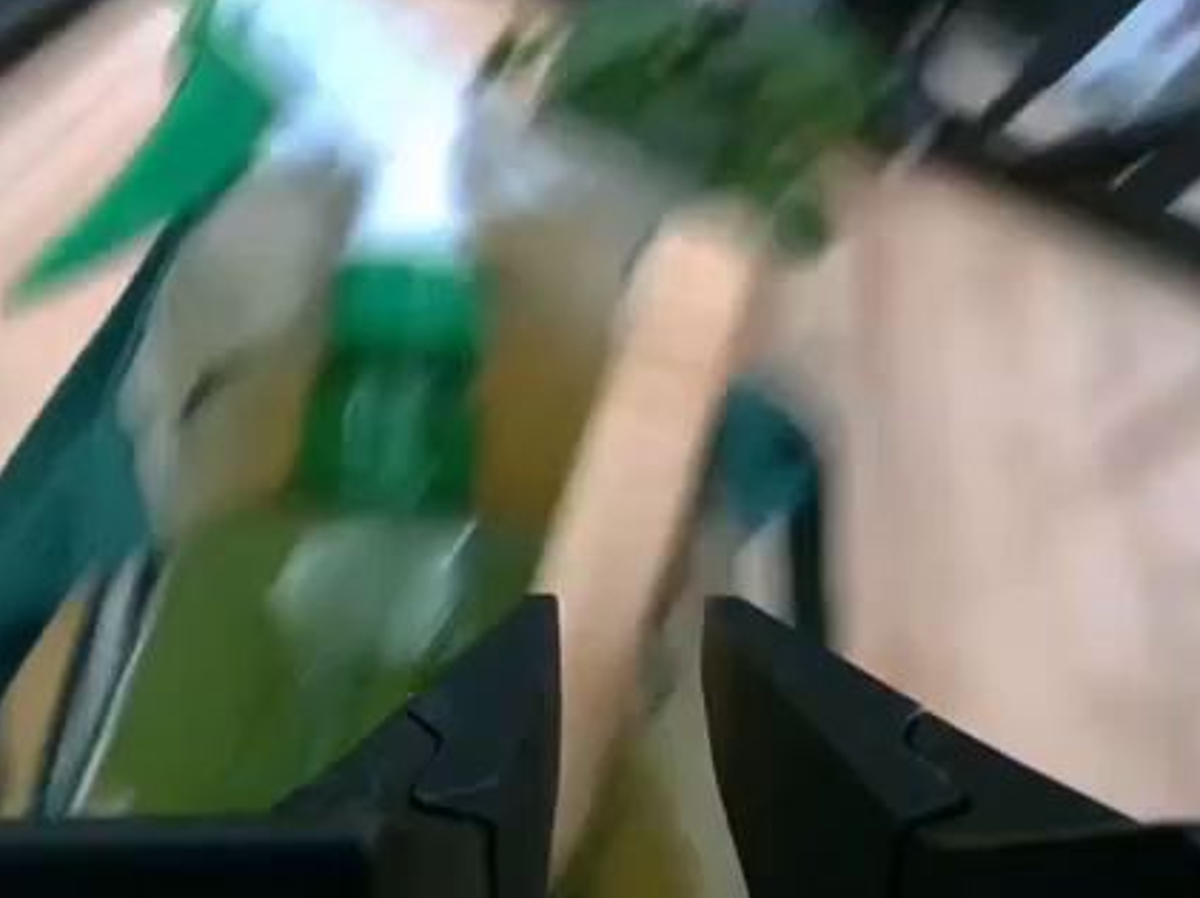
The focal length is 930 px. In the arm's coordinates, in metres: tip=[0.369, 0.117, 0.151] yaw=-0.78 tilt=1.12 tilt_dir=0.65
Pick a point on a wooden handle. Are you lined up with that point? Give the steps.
Wooden handle: pixel (637, 506)
Where the gripper would land if it went straight down: below the picture
Offset right in the picture: about 0.004 m
Offset up in the picture: about 0.026 m
Picture right, in the arm's axes = (cos(yaw), sin(yaw)) = (cos(-0.78), sin(-0.78)) = (0.711, -0.703)
Picture up, in the arm's axes = (-sin(yaw), cos(yaw)) = (0.703, 0.711)
Move = offset right * picture right + offset up * picture up = 0.004 * (0.711, -0.703) + 0.026 * (0.703, 0.711) = (0.021, 0.016) m
Target = tip + move = (0.369, 0.117) + (0.021, 0.016) = (0.390, 0.133) m
Distance to move = sqrt(0.021^2 + 0.016^2) = 0.026 m
Lined up (within 0.02 m)? 0.026 >= 0.02, so no
